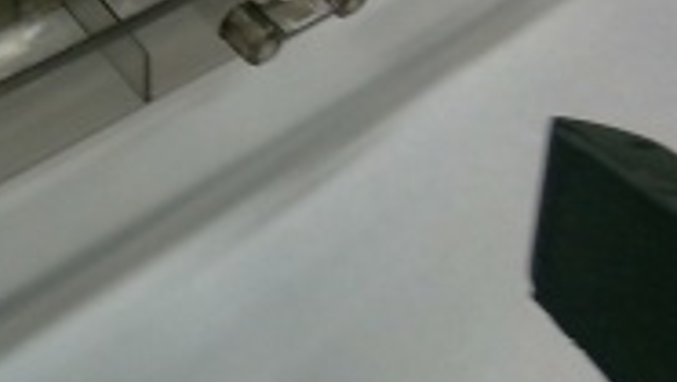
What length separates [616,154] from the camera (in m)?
0.088

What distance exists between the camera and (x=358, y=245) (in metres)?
0.200

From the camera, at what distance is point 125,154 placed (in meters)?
0.204

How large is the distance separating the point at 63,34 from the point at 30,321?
0.093 m

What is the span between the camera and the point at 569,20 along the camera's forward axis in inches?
10.22

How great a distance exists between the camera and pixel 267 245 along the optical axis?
0.195 metres

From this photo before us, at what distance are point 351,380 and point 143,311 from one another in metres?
0.049

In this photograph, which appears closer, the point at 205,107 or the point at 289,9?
the point at 289,9

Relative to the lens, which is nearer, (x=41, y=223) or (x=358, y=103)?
(x=41, y=223)

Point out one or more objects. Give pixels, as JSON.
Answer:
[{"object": "clear barrel-shaped handle", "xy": [296, 9]}]

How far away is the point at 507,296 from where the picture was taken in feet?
0.652

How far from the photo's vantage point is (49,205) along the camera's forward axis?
19.2 centimetres

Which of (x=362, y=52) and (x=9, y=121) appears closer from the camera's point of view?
(x=9, y=121)

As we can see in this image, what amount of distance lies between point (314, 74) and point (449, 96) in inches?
1.52

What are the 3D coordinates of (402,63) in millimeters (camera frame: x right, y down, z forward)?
(18, -38, 238)

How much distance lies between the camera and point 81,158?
0.202m

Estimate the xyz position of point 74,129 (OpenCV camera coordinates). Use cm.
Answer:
(-5.6, -1.3, 16.2)

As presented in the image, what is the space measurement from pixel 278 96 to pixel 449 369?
0.283 ft
